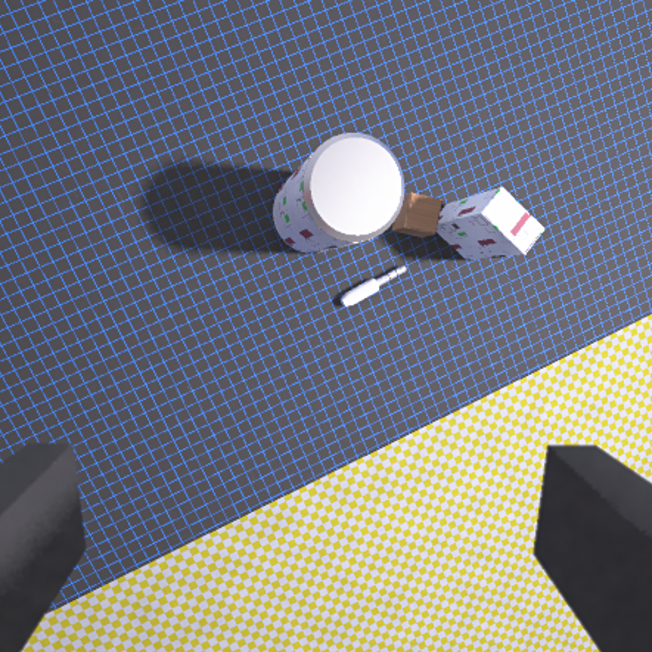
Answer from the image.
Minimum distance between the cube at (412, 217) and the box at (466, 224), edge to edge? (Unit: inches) approx. 0.2 in
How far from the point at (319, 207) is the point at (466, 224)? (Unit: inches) approx. 6.0 in
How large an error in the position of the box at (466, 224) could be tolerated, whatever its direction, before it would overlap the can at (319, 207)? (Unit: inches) approx. 2.9 in
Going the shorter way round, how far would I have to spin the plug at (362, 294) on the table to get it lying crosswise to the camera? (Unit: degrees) approx. 28 deg
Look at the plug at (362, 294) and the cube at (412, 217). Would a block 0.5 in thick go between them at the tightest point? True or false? true
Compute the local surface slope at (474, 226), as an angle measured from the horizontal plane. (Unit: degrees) approx. 90 deg
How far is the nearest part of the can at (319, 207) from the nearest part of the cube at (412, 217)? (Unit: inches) approx. 1.6 in
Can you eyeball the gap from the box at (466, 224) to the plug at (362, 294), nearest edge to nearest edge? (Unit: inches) approx. 1.7 in
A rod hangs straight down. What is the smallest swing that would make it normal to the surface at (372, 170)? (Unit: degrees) approx. 0 deg
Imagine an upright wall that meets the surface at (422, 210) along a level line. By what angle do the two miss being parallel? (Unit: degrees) approx. 90 deg
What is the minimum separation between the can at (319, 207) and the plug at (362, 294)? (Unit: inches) approx. 1.6 in
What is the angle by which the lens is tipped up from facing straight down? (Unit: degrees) approx. 16 deg
